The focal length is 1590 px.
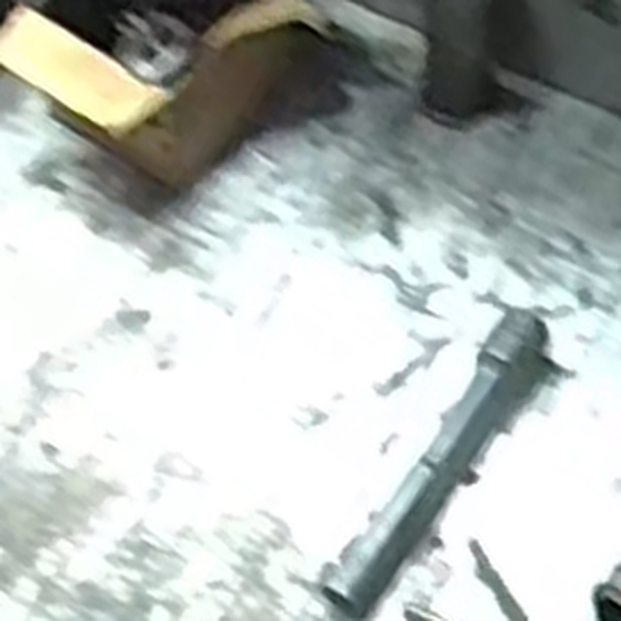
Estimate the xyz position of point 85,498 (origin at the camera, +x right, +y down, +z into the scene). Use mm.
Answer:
(-83, 70, 590)

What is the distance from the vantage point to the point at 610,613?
51.7cm

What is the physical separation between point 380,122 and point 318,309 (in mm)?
97

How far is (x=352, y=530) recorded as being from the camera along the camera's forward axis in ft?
1.882

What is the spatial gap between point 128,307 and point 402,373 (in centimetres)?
11.4

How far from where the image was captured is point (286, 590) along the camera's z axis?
1.849 feet

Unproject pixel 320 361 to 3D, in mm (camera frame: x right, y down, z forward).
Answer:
(4, 20, 616)

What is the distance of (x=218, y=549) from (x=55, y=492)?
0.219ft

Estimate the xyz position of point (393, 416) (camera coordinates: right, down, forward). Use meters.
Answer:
(0.031, 0.040, 0.602)

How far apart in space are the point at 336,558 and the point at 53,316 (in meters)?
0.156

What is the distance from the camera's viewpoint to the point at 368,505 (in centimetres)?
58.0

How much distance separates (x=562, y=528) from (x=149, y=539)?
149mm

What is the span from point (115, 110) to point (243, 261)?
8.5 centimetres

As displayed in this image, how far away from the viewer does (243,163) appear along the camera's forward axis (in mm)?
665

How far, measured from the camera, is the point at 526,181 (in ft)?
2.163

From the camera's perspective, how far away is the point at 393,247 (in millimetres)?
644

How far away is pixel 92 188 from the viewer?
2.194ft

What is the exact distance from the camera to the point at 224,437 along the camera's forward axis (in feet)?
1.966
